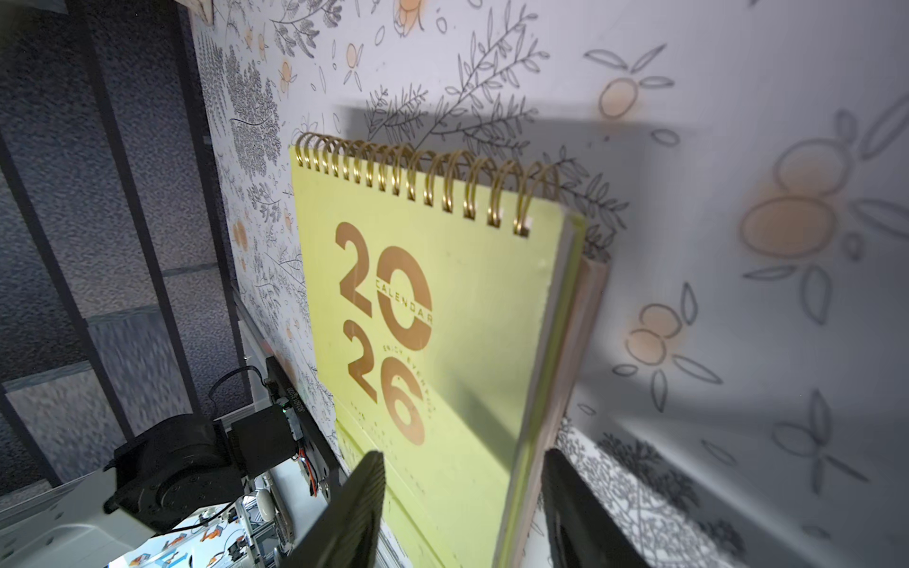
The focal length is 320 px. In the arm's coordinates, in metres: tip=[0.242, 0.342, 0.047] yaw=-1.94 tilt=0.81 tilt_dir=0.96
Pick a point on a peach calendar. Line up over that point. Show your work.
Peach calendar: pixel (575, 374)
Where the gripper would land: (480, 451)
Gap right in the image ≈ 0.017 m
Gap up in the image ≈ 0.023 m
Image right, in the arm's axes = (cos(yaw), sin(yaw)) = (cos(-1.94), sin(-1.94)) = (-0.361, -0.933)
Image up, in the arm's axes = (-sin(yaw), cos(yaw)) = (0.933, -0.361)
Move = gap right * image right + gap up * image up = 0.017 * (-0.361, -0.933) + 0.023 * (0.933, -0.361) = (0.015, -0.024) m
Goal = tip + move = (0.242, 0.342) + (0.015, -0.024) = (0.257, 0.318) m
Length of the move = sqrt(0.015^2 + (-0.024)^2) = 0.028 m
Lined up already (within 0.02 m)? 0.028 >= 0.02, so no
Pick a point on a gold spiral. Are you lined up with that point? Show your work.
Gold spiral: pixel (428, 192)
Where the gripper would land: (480, 451)
Gap right in the image ≈ -0.018 m
Gap up in the image ≈ 0.074 m
Image right, in the arm's axes = (cos(yaw), sin(yaw)) = (cos(-1.94), sin(-1.94)) = (-0.361, -0.933)
Image up, in the arm's axes = (-sin(yaw), cos(yaw)) = (0.933, -0.361)
Move = gap right * image right + gap up * image up = -0.018 * (-0.361, -0.933) + 0.074 * (0.933, -0.361) = (0.076, -0.010) m
Goal = tip + move = (0.242, 0.342) + (0.076, -0.010) = (0.318, 0.332) m
Length of the move = sqrt(0.076^2 + (-0.010)^2) = 0.077 m
Lined up (within 0.02 m)? 0.077 >= 0.02, so no
